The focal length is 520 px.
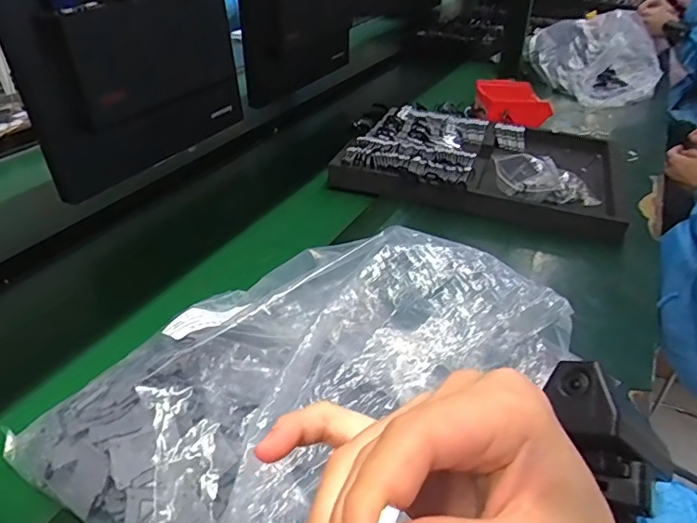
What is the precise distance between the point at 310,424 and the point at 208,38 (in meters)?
0.764

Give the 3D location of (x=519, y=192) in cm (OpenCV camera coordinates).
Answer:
(24.4, -9.9, 73.4)

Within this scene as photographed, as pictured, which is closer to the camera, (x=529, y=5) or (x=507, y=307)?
(x=507, y=307)

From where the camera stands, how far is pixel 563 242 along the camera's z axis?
705 millimetres

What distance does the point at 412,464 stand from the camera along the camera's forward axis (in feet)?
0.421

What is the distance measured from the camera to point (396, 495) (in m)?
0.125

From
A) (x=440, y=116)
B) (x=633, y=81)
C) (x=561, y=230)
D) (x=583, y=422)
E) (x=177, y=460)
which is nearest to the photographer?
(x=583, y=422)

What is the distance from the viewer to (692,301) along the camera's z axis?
899 millimetres

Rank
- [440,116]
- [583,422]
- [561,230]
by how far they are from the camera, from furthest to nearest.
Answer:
[440,116], [561,230], [583,422]

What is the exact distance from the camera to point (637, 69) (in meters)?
1.360

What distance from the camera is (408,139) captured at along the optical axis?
0.847 metres

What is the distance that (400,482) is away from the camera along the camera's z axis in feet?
0.413

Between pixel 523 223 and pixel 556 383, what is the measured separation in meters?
0.558

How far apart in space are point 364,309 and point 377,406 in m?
0.059

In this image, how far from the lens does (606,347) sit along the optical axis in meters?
0.553

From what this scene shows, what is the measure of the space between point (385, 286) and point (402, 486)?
20.3 centimetres

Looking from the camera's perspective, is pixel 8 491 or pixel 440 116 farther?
pixel 440 116

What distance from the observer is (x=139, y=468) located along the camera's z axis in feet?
1.173

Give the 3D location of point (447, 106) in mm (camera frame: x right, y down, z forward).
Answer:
(186, -291, 969)

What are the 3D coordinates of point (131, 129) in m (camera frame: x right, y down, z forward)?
(-0.298, -0.181, 0.708)

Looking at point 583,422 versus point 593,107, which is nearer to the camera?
point 583,422

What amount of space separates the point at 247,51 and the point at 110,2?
0.989 ft

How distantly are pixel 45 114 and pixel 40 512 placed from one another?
0.450 metres
